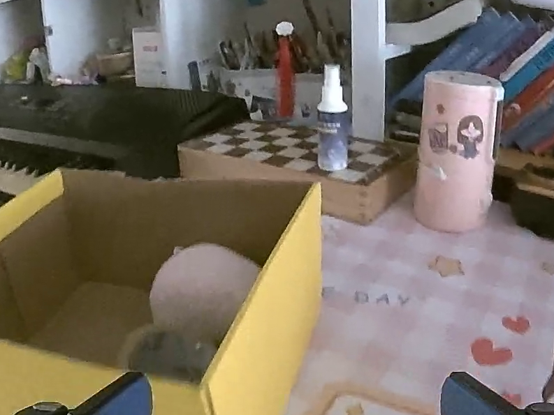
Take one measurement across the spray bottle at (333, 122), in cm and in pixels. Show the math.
True span ≈ 12.0 cm
Endpoints: (333, 64), (333, 171)
Apparent span = 171 − 64 = 107 px
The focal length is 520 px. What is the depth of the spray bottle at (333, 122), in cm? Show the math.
Distance = focal length × true span ÷ apparent span = 520 × 12.0 ÷ 107 = 58.3 cm
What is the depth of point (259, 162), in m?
0.625
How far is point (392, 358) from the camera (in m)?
0.389
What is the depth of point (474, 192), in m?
0.529
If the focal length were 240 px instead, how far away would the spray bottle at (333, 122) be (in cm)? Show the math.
Distance = focal length × true span ÷ apparent span = 240 × 12.0 ÷ 107 = 26.9 cm
